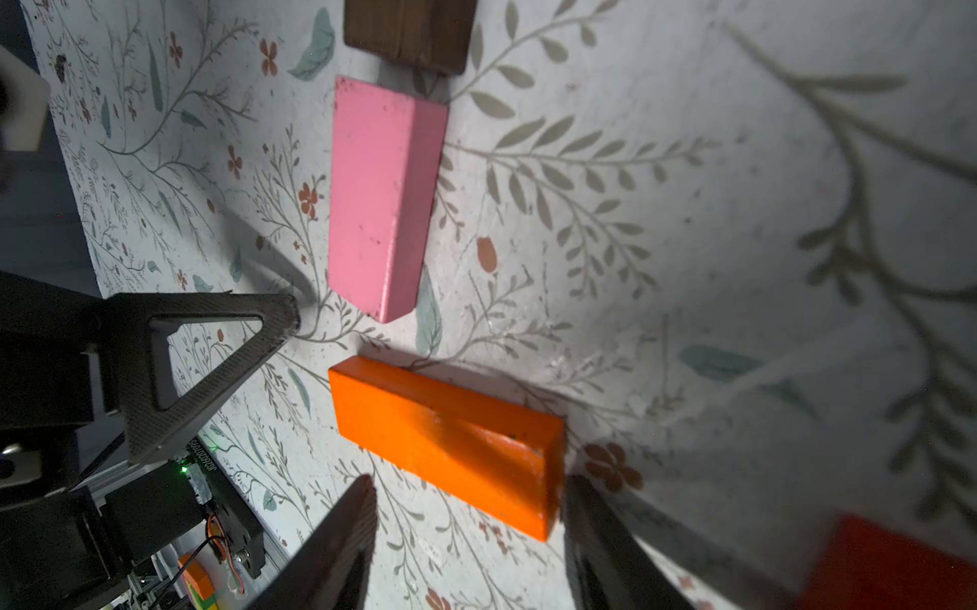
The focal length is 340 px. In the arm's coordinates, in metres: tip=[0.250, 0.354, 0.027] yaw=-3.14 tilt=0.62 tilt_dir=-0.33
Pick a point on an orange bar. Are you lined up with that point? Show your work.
Orange bar: at (480, 446)
Spot straight below the gripper: (483, 484)
Offset right in the picture ≈ -0.001 m
Offset up in the picture ≈ 0.012 m
Picture right, in the arm's axes = (cos(yaw), sin(yaw)) = (cos(-3.14), sin(-3.14)) = (-1.000, -0.002)
Picture up, in the arm's axes = (-sin(yaw), cos(yaw)) = (0.002, -1.000)
Move = offset right * picture right + offset up * picture up = -0.001 * (-1.000, -0.002) + 0.012 * (0.002, -1.000) = (0.001, -0.012) m
New position = tip + move = (0.250, 0.354) + (0.001, -0.012) = (0.251, 0.342) m
Length of the move = sqrt(0.001^2 + (-0.012)^2) = 0.012 m
Lined up (within 0.02 m)? 0.012 < 0.02, so yes
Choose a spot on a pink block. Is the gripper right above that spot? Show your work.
Pink block: at (388, 128)
Spot straight below the gripper: (483, 484)
Offset right in the picture ≈ -0.028 m
Offset up in the picture ≈ 0.090 m
Picture right, in the arm's axes = (cos(yaw), sin(yaw)) = (cos(-3.14), sin(-3.14)) = (-1.000, -0.002)
Picture up, in the arm's axes = (-sin(yaw), cos(yaw)) = (0.002, -1.000)
Move = offset right * picture right + offset up * picture up = -0.028 * (-1.000, -0.002) + 0.090 * (0.002, -1.000) = (0.028, -0.090) m
New position = tip + move = (0.250, 0.354) + (0.028, -0.090) = (0.278, 0.264) m
Length of the move = sqrt(0.028^2 + (-0.090)^2) = 0.094 m
Lined up (within 0.02 m)? 0.094 >= 0.02, so no
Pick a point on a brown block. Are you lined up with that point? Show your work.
Brown block: at (419, 32)
Spot straight below the gripper: (483, 484)
Offset right in the picture ≈ -0.016 m
Offset up in the picture ≈ 0.107 m
Picture right, in the arm's axes = (cos(yaw), sin(yaw)) = (cos(-3.14), sin(-3.14)) = (-1.000, -0.002)
Picture up, in the arm's axes = (-sin(yaw), cos(yaw)) = (0.002, -1.000)
Move = offset right * picture right + offset up * picture up = -0.016 * (-1.000, -0.002) + 0.107 * (0.002, -1.000) = (0.016, -0.107) m
New position = tip + move = (0.250, 0.354) + (0.016, -0.107) = (0.266, 0.247) m
Length of the move = sqrt(0.016^2 + (-0.107)^2) = 0.108 m
Lined up (within 0.02 m)? 0.108 >= 0.02, so no
